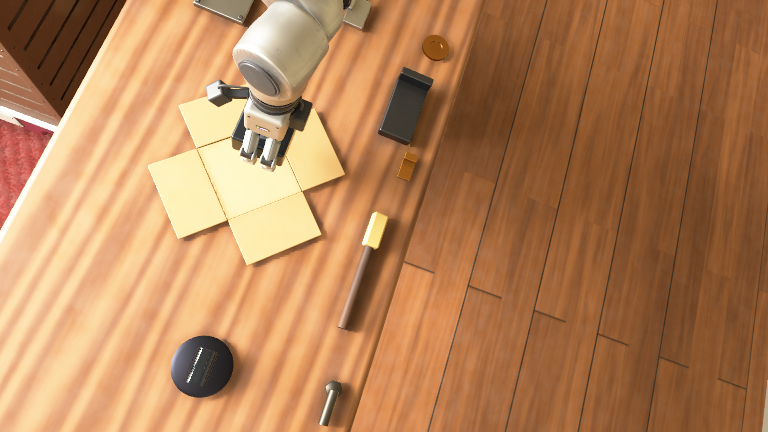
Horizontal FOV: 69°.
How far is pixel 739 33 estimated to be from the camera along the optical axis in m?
2.354

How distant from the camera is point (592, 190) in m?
2.014

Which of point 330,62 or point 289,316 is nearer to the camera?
point 289,316

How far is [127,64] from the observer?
3.037 feet

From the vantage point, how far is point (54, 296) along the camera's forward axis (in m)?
0.823

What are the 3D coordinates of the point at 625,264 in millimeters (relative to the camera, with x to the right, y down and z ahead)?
(849, 171, 1975)

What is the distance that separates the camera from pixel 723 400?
6.366 ft

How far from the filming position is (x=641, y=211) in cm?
204.1

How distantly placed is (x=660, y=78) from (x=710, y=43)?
0.322 meters

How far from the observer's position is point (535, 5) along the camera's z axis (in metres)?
2.145

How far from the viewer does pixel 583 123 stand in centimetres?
207.1

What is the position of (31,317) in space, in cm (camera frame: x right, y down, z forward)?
(-50.8, 14.6, 81.0)

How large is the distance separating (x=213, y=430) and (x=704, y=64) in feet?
7.578

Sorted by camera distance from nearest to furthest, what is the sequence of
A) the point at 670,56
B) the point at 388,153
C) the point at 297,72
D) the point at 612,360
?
1. the point at 297,72
2. the point at 388,153
3. the point at 612,360
4. the point at 670,56

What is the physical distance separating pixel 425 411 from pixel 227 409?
38.54 inches

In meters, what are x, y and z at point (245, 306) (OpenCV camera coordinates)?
(-0.217, 0.142, 0.881)

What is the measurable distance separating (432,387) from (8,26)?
54.97 inches

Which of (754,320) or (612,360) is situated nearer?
(612,360)

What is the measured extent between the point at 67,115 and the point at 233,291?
38.2 cm

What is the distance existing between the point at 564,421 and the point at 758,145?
1.384m

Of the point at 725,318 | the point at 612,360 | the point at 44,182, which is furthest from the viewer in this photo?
the point at 725,318

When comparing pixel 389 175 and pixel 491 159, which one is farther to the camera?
pixel 491 159

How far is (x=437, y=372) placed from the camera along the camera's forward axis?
5.693ft
